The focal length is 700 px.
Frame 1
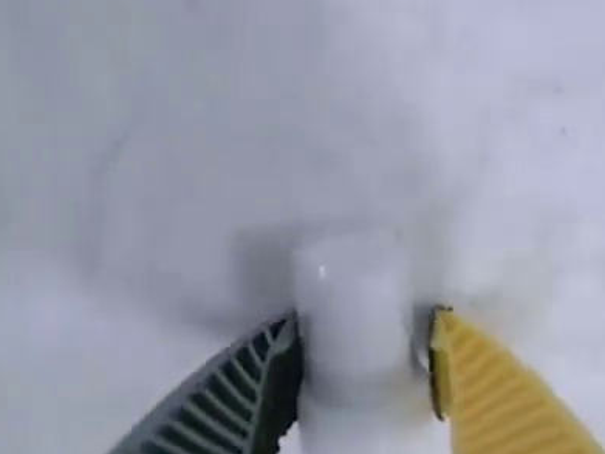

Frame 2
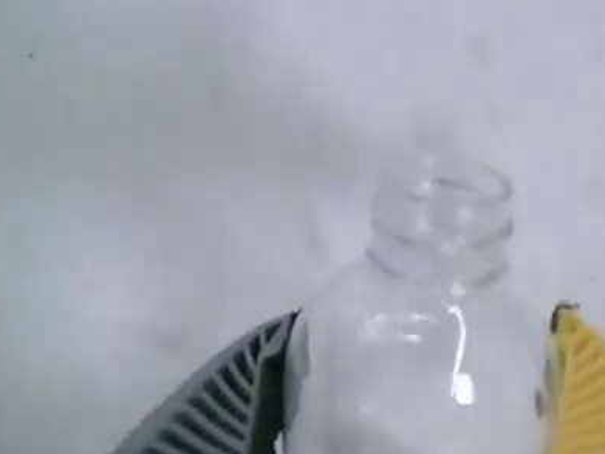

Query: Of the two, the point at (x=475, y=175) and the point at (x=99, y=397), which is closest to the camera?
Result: point at (x=475, y=175)
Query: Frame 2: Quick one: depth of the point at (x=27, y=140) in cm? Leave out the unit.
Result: 18.7
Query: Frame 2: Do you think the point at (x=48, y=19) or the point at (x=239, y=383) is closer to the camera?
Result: point at (x=239, y=383)
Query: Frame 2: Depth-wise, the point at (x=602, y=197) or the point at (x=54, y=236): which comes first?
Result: point at (x=602, y=197)
